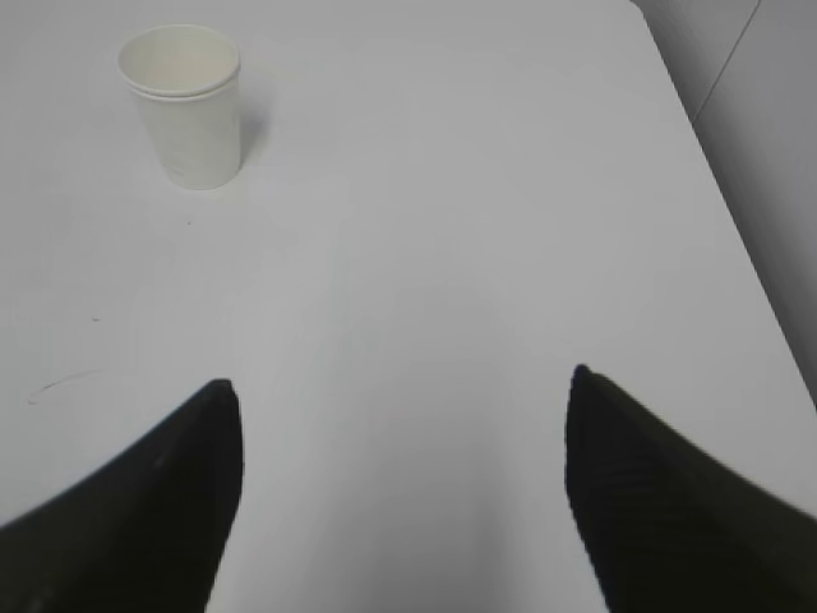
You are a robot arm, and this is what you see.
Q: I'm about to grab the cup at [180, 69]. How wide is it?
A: about 5.9cm
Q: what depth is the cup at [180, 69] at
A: about 42.2cm
